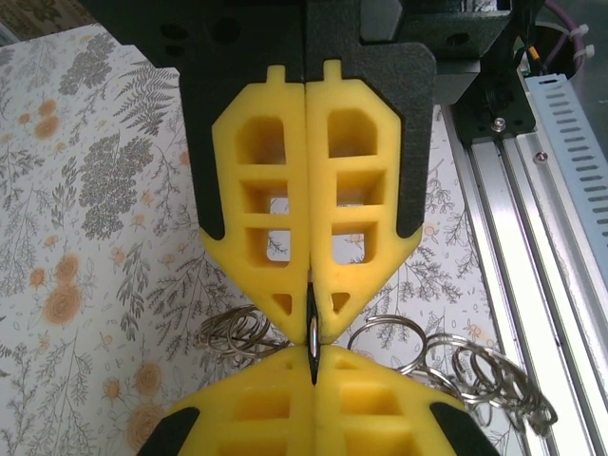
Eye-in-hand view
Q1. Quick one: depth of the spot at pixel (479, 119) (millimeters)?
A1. about 376 millimeters

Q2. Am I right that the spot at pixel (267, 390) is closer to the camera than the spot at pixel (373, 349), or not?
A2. yes

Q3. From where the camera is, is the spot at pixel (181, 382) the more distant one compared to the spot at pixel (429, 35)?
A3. yes

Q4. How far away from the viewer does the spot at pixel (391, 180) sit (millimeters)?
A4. about 82 millimeters

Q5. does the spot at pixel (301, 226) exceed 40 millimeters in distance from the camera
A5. yes

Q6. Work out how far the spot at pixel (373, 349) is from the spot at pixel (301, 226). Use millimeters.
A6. about 259 millimeters

